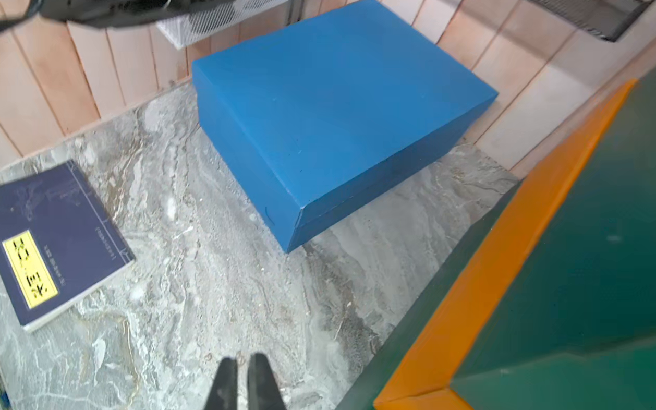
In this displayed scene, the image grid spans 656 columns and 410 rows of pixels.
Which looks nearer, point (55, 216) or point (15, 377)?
point (15, 377)

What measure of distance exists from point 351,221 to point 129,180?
0.325 metres

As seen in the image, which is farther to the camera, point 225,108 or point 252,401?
point 225,108

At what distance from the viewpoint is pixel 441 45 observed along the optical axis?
64.4 cm

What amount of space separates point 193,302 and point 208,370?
0.072 meters

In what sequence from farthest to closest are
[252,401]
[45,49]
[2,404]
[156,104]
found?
[156,104] > [45,49] > [2,404] > [252,401]

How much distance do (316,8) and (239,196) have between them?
0.467 m

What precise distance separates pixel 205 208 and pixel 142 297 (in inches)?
5.38

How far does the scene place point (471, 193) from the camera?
599 millimetres

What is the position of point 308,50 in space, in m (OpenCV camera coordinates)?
(-0.030, -0.208, 0.497)

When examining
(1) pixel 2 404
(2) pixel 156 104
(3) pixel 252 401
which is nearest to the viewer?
(3) pixel 252 401

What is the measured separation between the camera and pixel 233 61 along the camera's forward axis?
457mm

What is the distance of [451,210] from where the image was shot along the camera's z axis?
0.572 m

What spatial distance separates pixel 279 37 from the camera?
1.638 ft

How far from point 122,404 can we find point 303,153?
12.41 inches

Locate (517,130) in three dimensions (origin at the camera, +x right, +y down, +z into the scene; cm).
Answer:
(29.0, -11.5, 63.9)

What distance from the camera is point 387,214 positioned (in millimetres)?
541

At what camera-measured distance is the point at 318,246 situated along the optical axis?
487 mm

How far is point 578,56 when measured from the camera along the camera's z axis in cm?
54.4

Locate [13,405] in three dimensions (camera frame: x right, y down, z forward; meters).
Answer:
(-0.318, 0.193, 0.308)

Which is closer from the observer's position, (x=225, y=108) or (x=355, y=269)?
(x=225, y=108)

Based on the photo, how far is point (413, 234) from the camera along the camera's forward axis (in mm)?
534

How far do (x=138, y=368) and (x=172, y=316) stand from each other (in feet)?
0.197
